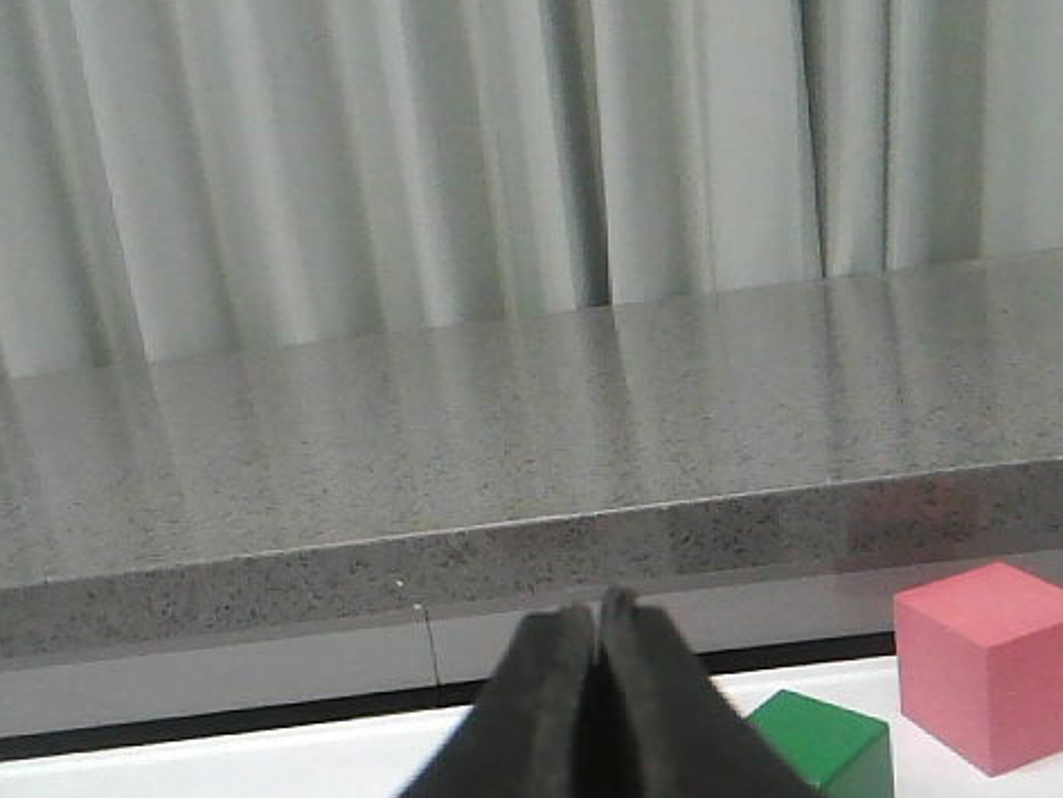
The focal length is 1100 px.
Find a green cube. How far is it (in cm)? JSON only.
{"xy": [827, 756], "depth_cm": 40.5}
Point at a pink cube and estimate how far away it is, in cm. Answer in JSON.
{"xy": [998, 661], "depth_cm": 44.6}
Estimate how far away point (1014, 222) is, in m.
1.193
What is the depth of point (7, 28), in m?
1.125
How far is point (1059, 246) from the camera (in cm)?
116.9
